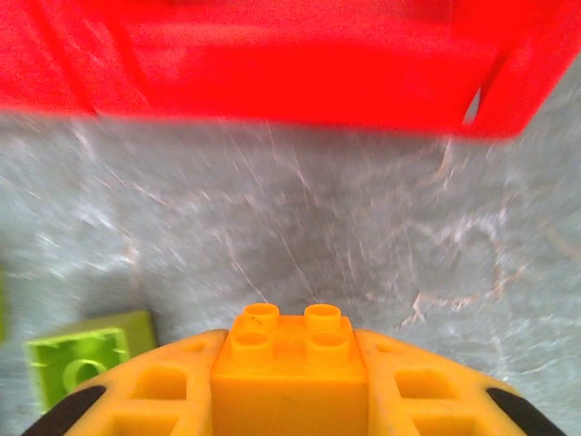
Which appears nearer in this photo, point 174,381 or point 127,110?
point 174,381

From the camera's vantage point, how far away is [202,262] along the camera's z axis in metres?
0.133

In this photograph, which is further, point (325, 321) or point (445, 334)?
point (445, 334)

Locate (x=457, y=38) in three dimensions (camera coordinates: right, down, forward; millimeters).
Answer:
(38, -41, 82)

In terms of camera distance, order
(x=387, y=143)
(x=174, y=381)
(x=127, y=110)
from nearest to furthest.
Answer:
(x=174, y=381) → (x=127, y=110) → (x=387, y=143)

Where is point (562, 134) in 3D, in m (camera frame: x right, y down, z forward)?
(0.097, -0.029, 0.127)

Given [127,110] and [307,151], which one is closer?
[127,110]

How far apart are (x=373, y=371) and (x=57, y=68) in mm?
102

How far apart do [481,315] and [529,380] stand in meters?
0.030

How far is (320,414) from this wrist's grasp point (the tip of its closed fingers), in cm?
3.4

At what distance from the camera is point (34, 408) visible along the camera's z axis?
138 mm

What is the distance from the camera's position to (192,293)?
0.134 metres

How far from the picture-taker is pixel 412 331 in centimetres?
13.1

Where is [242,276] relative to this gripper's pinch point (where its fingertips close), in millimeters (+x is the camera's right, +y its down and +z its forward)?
(-20, -12, 40)

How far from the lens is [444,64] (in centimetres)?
8.5

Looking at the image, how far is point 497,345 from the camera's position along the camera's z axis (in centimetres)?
13.1

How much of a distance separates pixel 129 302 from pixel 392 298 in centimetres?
10.0

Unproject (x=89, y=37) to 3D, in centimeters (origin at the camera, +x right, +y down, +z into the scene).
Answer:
(-4.8, -4.2, 8.2)

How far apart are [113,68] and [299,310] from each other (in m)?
0.097

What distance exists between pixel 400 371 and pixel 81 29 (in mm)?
102

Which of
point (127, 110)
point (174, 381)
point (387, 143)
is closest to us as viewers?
point (174, 381)

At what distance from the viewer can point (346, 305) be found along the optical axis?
0.433 feet

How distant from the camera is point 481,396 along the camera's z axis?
0.061m

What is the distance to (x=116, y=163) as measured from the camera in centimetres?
13.3

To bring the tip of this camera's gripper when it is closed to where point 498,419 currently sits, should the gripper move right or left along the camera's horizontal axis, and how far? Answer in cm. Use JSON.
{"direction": "right", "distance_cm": 3.2}

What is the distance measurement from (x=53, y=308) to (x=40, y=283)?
0.035 feet

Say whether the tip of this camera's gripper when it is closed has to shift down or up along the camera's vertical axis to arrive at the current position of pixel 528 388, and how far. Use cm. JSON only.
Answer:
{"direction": "down", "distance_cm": 2.9}
